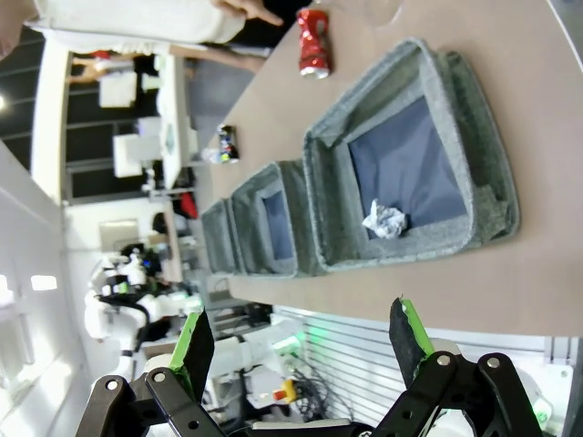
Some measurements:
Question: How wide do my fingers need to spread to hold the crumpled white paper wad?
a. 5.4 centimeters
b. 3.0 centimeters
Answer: a. 5.4 centimeters

